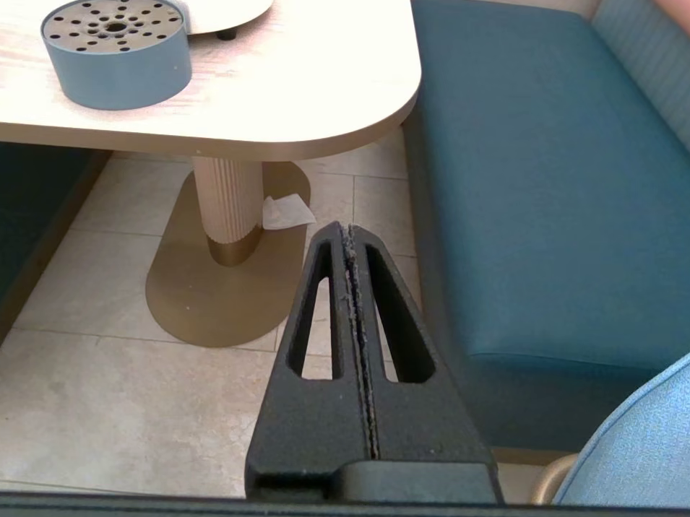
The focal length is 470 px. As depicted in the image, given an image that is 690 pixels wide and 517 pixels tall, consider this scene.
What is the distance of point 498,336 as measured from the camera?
643 millimetres

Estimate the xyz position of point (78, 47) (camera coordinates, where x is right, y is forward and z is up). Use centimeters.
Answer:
(-21.4, 34.9, 17.0)

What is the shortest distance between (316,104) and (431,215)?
51.5cm

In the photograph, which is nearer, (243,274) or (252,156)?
(252,156)

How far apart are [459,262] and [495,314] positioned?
0.348ft

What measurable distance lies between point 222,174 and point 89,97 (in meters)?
0.651

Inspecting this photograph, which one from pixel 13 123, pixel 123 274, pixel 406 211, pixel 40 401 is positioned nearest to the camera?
pixel 13 123

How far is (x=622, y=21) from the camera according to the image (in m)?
1.226

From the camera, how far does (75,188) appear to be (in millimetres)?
1228

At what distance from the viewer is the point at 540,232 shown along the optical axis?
753mm

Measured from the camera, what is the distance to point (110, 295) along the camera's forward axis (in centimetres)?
110.7

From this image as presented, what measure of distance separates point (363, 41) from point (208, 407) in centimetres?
78.6

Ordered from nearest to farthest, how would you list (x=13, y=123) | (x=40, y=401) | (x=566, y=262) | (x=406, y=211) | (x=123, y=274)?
(x=13, y=123) → (x=566, y=262) → (x=40, y=401) → (x=123, y=274) → (x=406, y=211)

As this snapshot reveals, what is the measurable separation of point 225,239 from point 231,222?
0.065m

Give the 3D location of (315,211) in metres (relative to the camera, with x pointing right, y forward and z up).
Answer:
(-0.097, 1.399, 0.139)

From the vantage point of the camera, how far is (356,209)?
1.415 m

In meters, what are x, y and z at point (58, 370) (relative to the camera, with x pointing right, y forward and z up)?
(-0.635, 0.960, -0.249)

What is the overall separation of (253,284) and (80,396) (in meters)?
0.472

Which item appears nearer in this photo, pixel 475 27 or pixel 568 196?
pixel 568 196

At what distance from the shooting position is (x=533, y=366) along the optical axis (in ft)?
2.136

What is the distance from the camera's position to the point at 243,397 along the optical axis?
98.5 cm

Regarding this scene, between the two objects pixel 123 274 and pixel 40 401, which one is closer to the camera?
pixel 40 401

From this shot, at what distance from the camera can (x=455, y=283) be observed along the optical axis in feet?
2.360
